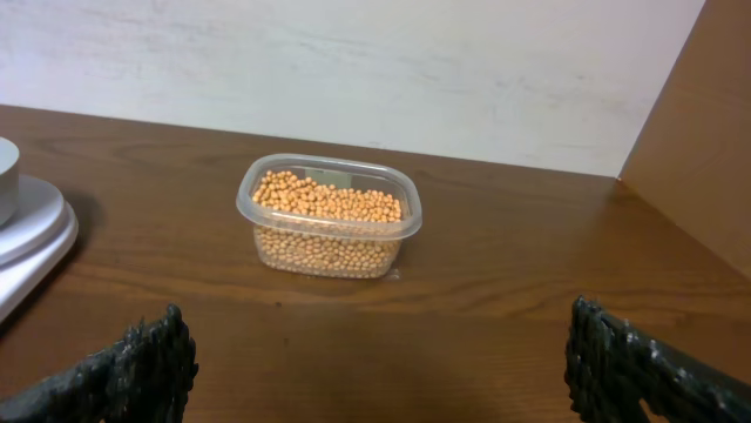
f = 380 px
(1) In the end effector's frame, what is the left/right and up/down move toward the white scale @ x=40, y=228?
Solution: 0.257 meters left, then 0.063 meters down
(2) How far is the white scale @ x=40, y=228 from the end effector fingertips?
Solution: 0.322 meters
